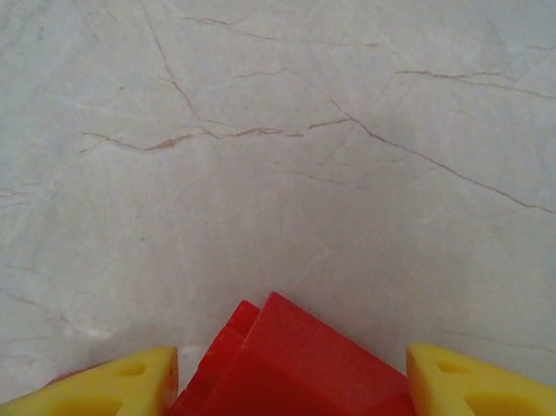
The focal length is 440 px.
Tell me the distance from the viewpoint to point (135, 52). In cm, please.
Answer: 11.0 centimeters or so.
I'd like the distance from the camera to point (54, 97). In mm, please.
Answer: The depth is 114 millimeters.
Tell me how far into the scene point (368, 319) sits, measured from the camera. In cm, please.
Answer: It's 10.7 centimeters away.
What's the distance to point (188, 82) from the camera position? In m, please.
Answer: Around 0.108 meters.
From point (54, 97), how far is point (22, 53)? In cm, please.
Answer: That's roughly 1.4 centimeters.
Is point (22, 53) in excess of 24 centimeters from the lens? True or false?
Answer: False
